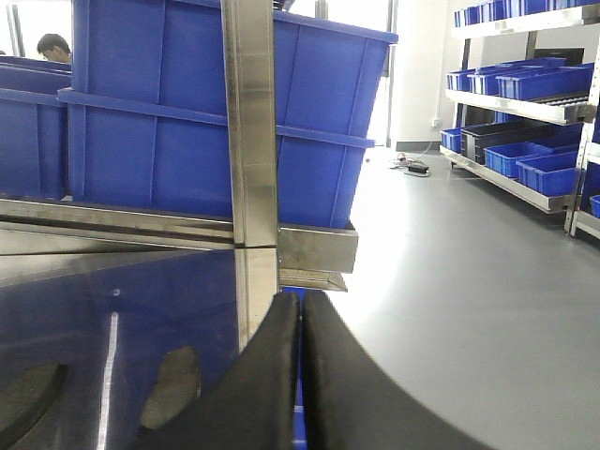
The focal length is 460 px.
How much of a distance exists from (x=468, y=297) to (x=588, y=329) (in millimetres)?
506

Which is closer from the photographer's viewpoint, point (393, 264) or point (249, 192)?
point (249, 192)

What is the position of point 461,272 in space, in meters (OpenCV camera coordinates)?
(0.879, 0.335, 2.523)

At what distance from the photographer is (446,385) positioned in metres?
1.682

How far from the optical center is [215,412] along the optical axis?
6.7 cm

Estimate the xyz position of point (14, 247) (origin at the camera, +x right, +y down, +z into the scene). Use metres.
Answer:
(-0.390, 0.050, 0.638)

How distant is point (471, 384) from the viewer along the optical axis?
1686 mm

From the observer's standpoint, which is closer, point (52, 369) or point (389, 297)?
point (52, 369)

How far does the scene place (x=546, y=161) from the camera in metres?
3.188

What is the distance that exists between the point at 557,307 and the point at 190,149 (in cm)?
208.9

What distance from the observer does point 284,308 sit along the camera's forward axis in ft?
0.359

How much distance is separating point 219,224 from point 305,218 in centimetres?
14.5

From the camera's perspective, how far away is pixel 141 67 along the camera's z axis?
0.663m

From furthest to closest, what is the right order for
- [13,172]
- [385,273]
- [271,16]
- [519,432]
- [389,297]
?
[385,273] → [389,297] → [519,432] → [13,172] → [271,16]

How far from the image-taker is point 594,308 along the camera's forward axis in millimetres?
2170

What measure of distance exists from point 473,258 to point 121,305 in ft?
8.218

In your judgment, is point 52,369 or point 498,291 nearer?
point 52,369

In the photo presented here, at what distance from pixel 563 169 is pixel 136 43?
9.895 ft

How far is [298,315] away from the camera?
107mm

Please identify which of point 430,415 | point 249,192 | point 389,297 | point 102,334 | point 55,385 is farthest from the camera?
point 389,297

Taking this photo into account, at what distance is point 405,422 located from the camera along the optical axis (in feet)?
0.208

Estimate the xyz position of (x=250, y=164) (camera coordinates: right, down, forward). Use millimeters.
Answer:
(-66, -63, 626)

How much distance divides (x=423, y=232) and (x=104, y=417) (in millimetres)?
2865
